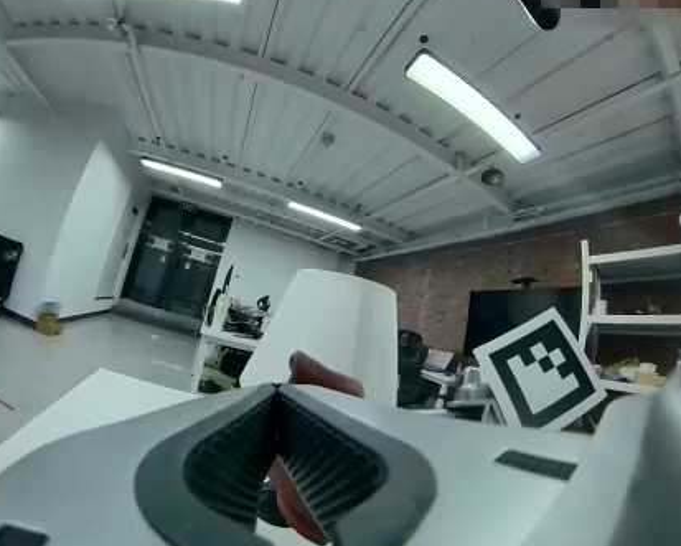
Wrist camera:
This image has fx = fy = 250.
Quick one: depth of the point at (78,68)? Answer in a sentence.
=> The point at (78,68) is at a depth of 3.7 ft.
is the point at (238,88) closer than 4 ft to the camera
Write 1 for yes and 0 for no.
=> 0
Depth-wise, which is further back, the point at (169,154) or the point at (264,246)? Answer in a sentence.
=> Comparing how far the point at (169,154) and the point at (264,246) are from the camera, the farther is the point at (264,246).
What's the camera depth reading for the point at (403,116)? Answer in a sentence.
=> The range from the camera to the point at (403,116) is 6.6 ft.
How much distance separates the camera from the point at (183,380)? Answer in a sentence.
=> The point at (183,380) sits 6.9 ft from the camera.
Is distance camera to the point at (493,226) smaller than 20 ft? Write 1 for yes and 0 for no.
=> 1
